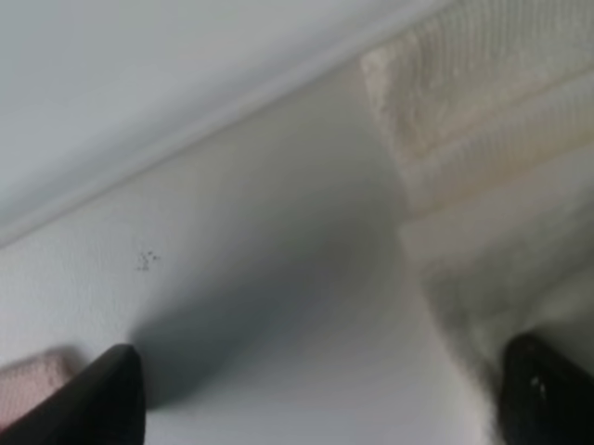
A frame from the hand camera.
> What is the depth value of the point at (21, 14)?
Estimated at 96 mm.
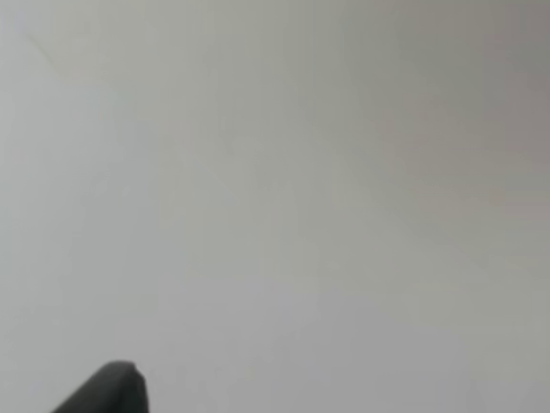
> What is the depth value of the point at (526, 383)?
Estimated at 229 mm.
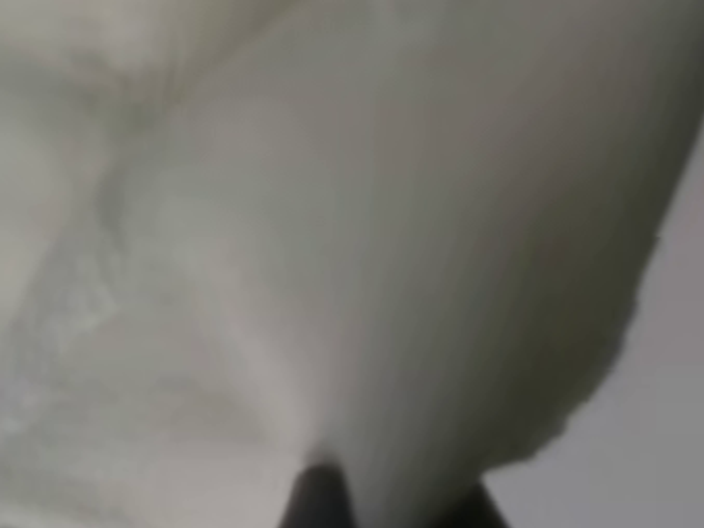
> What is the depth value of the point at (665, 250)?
Estimated at 178 mm.
